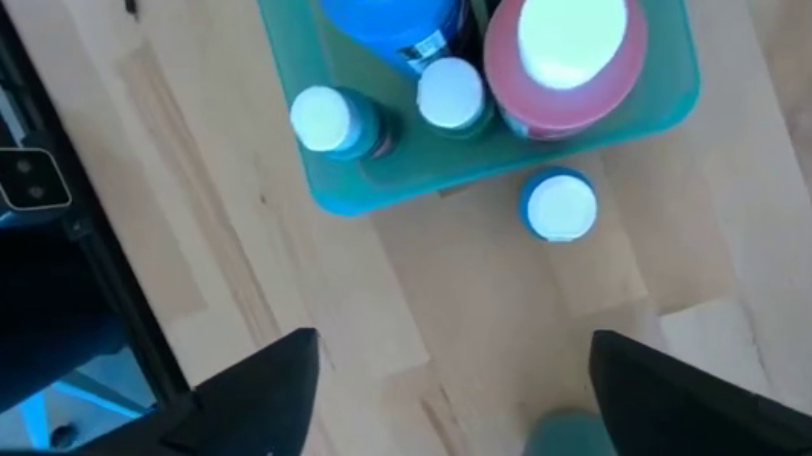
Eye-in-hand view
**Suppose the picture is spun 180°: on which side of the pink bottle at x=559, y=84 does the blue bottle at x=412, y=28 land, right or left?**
right

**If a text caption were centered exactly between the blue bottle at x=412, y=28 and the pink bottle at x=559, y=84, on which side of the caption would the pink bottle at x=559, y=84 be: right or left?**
right

